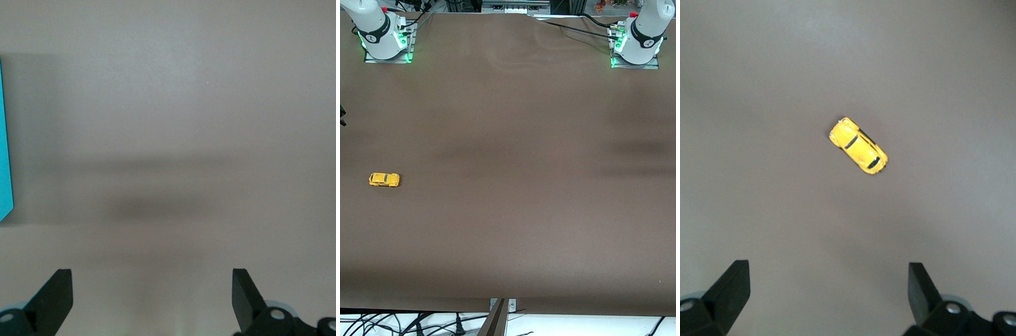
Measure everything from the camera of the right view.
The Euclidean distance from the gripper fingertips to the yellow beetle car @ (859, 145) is 285 millimetres.
